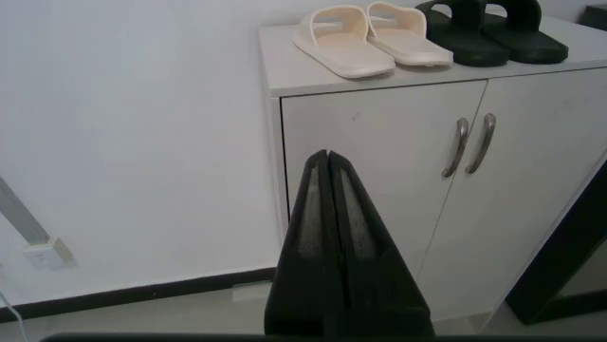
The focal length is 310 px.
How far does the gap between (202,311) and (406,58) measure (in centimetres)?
92.3

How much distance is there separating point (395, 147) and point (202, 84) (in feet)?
1.35

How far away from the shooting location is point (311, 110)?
0.36 meters

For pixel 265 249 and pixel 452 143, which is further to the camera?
pixel 265 249

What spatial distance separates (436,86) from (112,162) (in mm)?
669

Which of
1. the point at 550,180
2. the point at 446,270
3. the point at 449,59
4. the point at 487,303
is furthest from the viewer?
the point at 487,303

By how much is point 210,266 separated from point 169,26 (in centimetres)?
67.3

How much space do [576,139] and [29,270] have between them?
4.117 feet

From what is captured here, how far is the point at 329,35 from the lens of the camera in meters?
0.41

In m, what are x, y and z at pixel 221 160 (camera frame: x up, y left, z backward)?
(0.035, 0.191, -0.726)

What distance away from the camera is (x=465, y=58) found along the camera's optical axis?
0.38m

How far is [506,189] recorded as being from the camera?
0.52m

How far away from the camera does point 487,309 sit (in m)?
0.81

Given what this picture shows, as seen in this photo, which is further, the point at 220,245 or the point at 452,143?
the point at 220,245

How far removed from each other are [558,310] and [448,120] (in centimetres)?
87.9

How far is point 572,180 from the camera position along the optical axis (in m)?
0.53

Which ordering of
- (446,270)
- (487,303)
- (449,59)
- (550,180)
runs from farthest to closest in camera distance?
(487,303) → (446,270) → (550,180) → (449,59)

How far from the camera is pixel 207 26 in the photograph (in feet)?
1.85

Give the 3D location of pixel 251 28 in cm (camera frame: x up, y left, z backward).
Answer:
(27.4, 9.5, -57.7)

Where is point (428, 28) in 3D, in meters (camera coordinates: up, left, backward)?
(0.211, -0.182, -0.444)

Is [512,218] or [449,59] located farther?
[512,218]

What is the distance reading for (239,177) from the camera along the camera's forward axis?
2.502 feet

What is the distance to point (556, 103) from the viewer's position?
422mm
